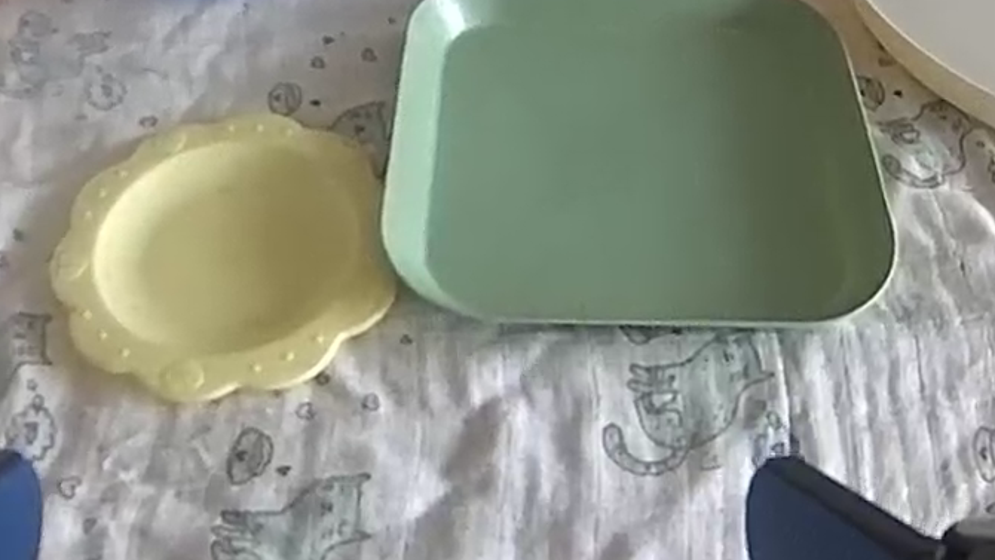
Query: Pulling the yellow plate located at 216,263 toward the side edge of the photo it's farthest from: right or left?
Result: right
Query: I want a half-size crop that includes the yellow plate located at 216,263. Which half do I discard, right or left?
Result: right
